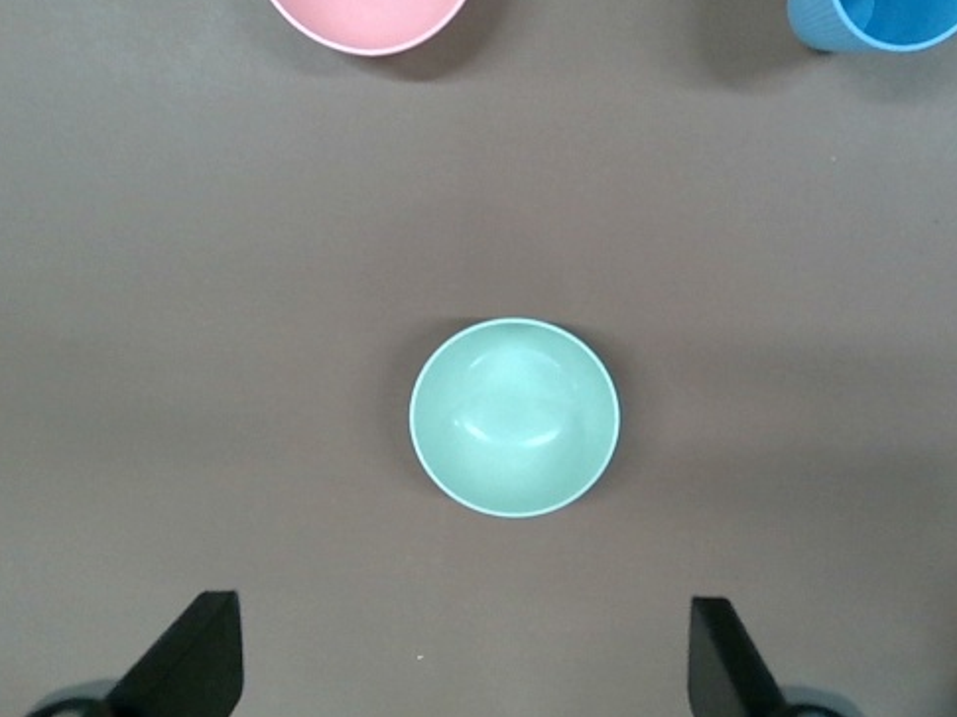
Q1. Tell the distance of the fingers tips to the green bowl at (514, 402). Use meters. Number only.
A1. 0.366

